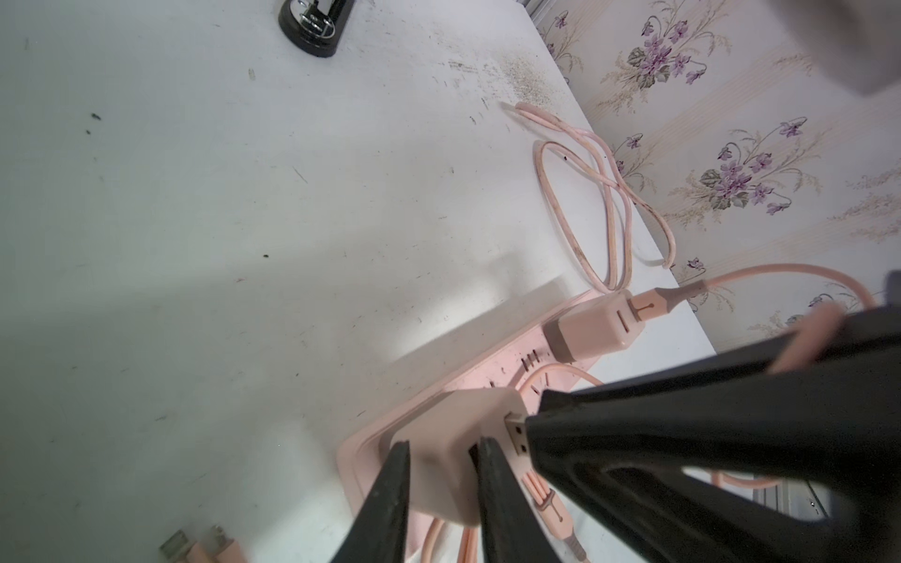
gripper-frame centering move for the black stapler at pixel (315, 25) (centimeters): left by 8.6, up by 13.3
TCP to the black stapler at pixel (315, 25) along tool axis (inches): 7.7
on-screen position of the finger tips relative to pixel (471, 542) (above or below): above
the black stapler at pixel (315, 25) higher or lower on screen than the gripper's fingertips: higher
